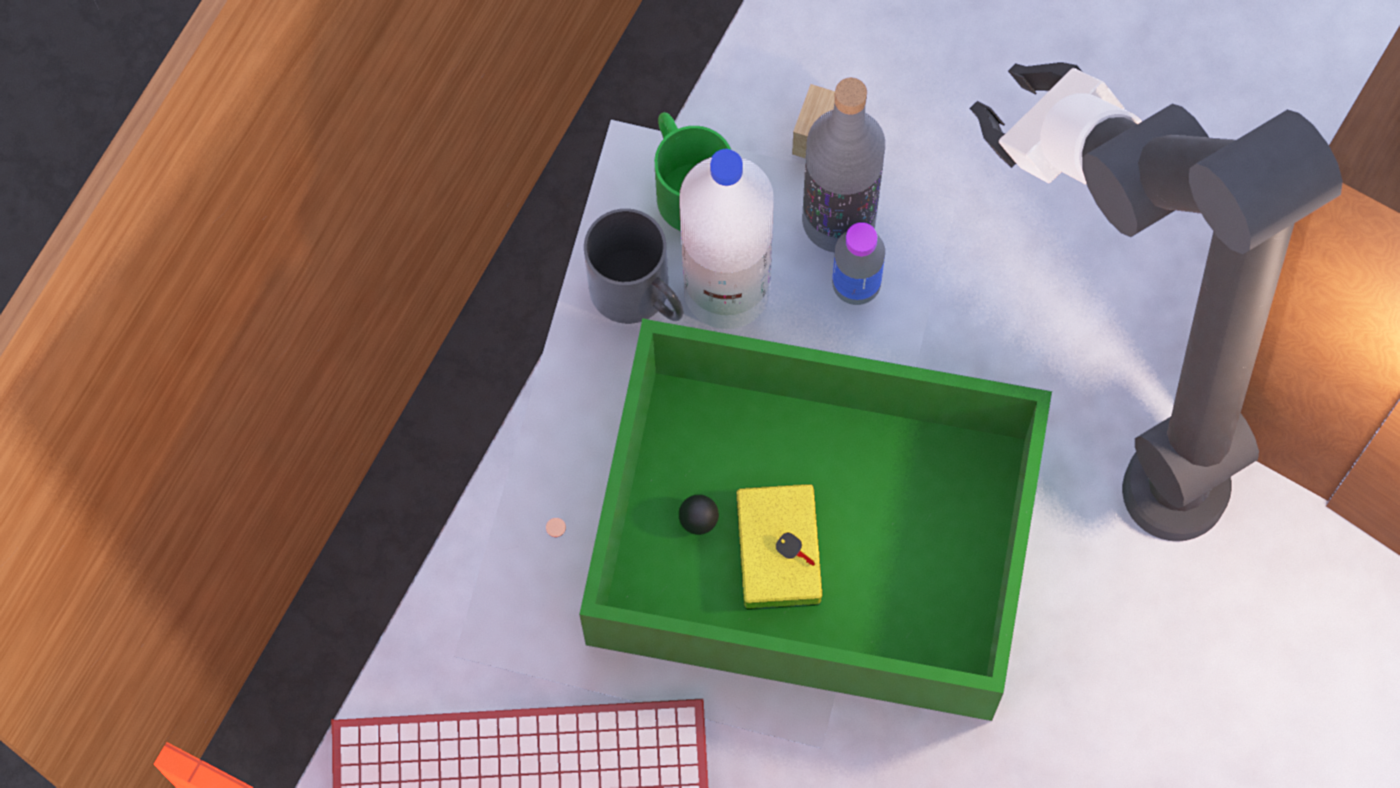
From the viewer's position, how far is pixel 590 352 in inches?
109.76

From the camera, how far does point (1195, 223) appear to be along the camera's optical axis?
2828 mm

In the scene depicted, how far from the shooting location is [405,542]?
3568 mm

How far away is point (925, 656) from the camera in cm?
267.8

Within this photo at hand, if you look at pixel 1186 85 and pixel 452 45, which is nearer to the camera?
pixel 1186 85

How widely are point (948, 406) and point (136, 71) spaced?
155.9 cm

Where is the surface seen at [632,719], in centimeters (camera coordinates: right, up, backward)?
(-6.5, -31.2, -264.7)

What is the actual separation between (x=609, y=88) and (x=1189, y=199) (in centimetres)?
169.4

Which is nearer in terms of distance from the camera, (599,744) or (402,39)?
(599,744)

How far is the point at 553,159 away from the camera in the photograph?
3.743 m

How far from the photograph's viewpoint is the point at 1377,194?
2.155 m

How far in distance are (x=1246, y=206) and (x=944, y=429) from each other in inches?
28.27

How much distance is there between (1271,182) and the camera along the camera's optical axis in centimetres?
208.2

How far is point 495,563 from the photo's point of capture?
2.717 meters

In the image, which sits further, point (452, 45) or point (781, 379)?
point (452, 45)

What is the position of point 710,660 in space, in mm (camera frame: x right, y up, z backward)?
(10, -255, -2647)

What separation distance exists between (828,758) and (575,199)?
4.164 ft
